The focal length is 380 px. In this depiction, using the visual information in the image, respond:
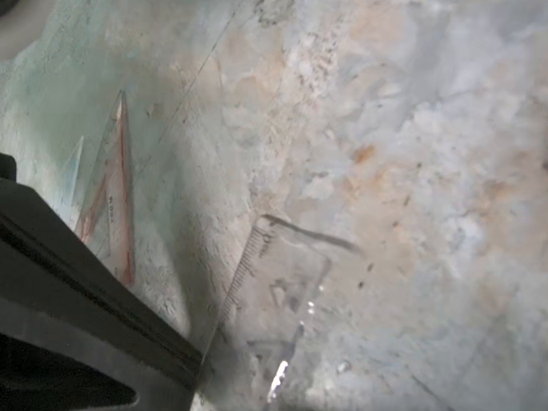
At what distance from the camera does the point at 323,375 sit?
8.7 centimetres

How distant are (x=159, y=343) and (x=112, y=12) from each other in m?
0.161

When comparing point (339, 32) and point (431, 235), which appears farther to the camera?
point (339, 32)

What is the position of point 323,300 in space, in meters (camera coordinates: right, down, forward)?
(0.010, 0.020, 0.090)

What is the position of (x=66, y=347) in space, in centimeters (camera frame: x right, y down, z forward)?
(-5.1, 3.3, 8.5)

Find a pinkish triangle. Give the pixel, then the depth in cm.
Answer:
(116, 203), 15.5 cm

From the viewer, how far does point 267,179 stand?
0.107m

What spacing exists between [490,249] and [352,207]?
26mm

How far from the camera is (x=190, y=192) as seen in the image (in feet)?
0.414

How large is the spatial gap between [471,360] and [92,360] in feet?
0.265

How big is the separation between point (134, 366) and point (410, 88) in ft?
0.288

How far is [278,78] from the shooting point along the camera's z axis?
111mm

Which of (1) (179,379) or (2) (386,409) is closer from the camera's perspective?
(2) (386,409)

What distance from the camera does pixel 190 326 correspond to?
0.116 meters

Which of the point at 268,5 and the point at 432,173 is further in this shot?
the point at 268,5

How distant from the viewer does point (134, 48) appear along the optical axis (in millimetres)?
166

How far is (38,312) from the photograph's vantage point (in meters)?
0.080

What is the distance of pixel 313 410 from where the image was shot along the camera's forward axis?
0.285 ft
